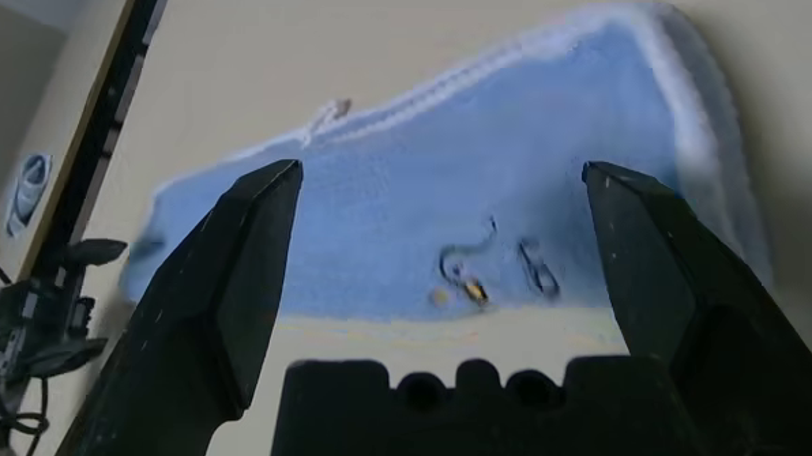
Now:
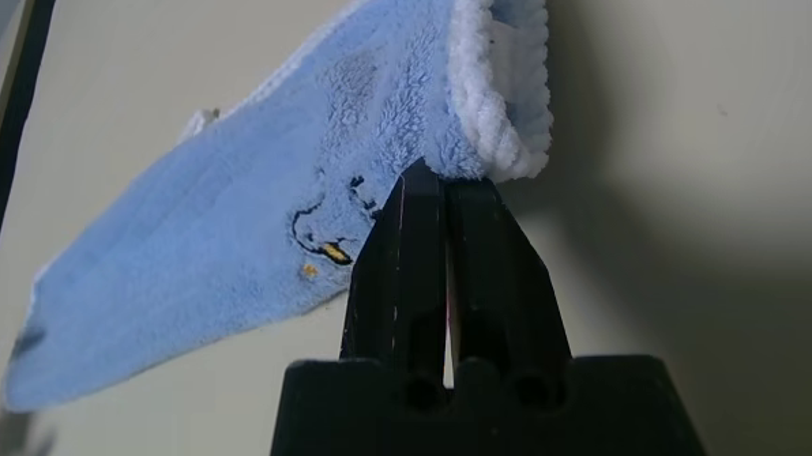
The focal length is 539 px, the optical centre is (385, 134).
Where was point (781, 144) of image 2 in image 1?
out of view
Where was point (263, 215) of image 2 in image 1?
[379, 211]
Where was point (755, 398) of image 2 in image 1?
out of view
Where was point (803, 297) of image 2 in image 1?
out of view
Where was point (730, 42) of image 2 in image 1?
out of view
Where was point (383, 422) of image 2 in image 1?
on the gripper
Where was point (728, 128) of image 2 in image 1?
out of view
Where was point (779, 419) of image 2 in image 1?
out of view
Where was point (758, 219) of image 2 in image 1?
out of view
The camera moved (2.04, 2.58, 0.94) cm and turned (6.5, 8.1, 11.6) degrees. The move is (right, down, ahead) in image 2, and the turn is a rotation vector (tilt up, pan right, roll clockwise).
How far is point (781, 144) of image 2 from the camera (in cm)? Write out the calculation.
In image 1: out of view, so can't triangulate
Depth by eye ≈ 10.9 cm
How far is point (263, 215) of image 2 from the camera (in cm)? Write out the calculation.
In image 1: (379, 211)
Lens distortion: small
With the camera's turn undone = (379, 211) rotated by (-6.5, -8.1, -11.6) degrees = (324, 283)
Shift in y = 283 − 215 = 68 px
Pixels from centre = 283 − 134 = 149 px
Depth = (focal length × move down − pixels from centre × move ahead) ÷ shift = (539 × 2.58 − 149 × 0.94) ÷ 68 = (1390.62 − 140.06) ÷ 68 = 1250.56 ÷ 68 = 18.4 cm
